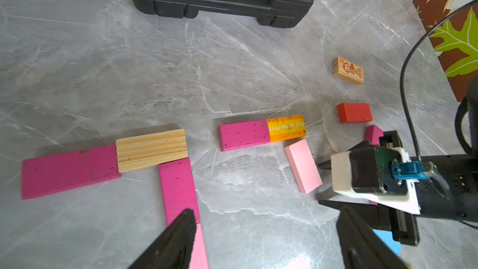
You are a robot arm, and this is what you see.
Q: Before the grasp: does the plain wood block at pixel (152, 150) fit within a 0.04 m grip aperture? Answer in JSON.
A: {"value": true}
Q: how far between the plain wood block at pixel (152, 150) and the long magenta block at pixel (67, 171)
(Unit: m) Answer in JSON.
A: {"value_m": 0.061}
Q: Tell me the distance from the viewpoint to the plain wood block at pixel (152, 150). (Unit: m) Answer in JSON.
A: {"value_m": 0.190}
